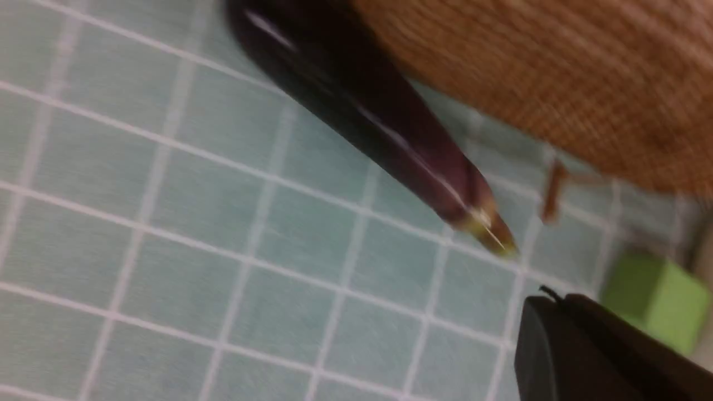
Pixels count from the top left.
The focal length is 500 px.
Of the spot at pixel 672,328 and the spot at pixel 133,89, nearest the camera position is the spot at pixel 133,89.
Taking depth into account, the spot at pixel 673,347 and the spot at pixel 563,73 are 17.2 cm apart.
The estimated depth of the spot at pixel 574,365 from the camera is 8.8 cm.
